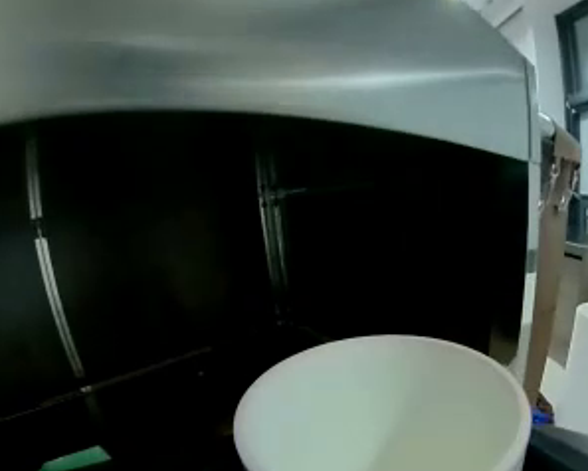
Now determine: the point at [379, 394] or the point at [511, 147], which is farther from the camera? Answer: point at [511, 147]
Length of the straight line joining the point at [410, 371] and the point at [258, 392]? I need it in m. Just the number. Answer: 0.05
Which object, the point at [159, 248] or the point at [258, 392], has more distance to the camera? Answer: point at [159, 248]
